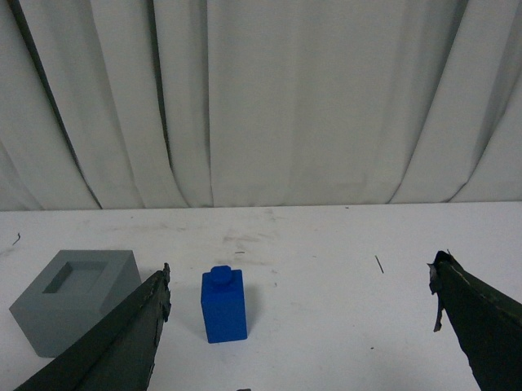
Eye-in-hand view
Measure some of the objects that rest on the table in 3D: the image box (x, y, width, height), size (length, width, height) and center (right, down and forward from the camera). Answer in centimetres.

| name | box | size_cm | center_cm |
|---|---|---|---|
| blue box | [201, 266, 46, 78] | [4.5, 3.3, 8.7] | [-4.1, 12.5, 36.1] |

